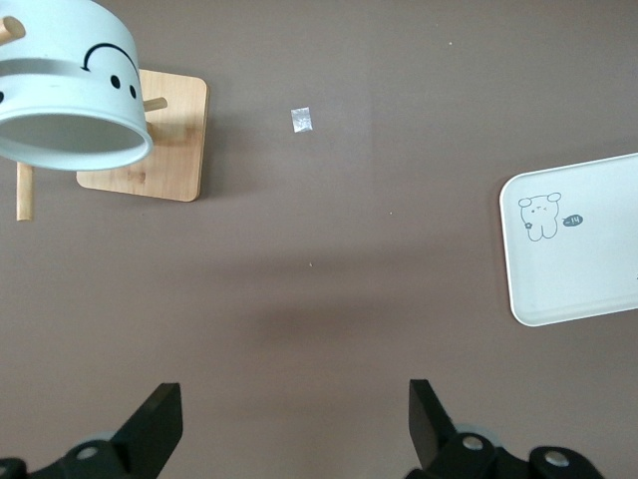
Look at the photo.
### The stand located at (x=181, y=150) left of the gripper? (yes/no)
yes

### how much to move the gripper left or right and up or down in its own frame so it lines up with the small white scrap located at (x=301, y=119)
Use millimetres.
Shift 18 millimetres left and 196 millimetres up.

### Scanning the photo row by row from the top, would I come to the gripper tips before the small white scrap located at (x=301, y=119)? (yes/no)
No.

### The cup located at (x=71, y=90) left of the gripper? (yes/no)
yes

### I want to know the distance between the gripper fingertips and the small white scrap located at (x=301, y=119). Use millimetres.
Around 415 millimetres, I'd say.

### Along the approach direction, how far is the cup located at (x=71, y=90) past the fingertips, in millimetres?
74 millimetres along the approach axis.

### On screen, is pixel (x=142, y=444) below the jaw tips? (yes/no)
Yes.

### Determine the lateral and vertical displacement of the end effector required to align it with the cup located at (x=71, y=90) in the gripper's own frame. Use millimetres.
It's 137 millimetres left and 146 millimetres up in the gripper's frame.

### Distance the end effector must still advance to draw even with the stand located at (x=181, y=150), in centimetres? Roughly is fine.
35 centimetres.

